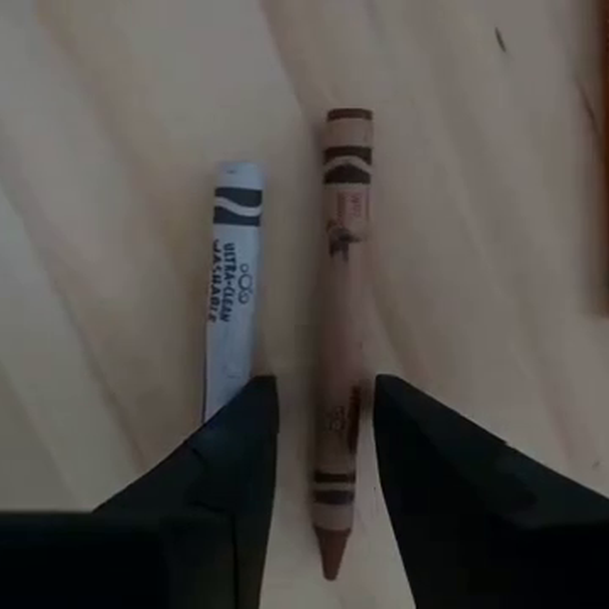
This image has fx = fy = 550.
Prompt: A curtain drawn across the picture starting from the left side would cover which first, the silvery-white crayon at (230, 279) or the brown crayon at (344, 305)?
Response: the silvery-white crayon

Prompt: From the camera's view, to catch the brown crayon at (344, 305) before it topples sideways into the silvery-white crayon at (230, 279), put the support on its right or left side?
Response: left

